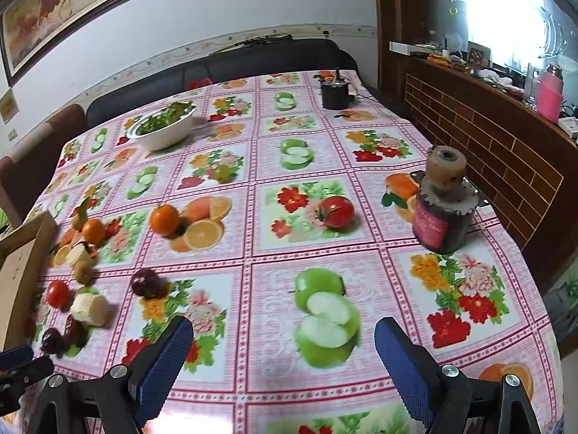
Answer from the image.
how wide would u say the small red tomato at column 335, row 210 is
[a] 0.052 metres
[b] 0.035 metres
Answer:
b
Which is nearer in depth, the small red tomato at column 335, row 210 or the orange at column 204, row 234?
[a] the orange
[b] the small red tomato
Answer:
b
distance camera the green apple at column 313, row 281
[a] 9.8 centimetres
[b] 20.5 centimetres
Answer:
b
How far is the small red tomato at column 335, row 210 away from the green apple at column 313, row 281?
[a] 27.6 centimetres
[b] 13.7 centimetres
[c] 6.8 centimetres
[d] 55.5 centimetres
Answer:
c
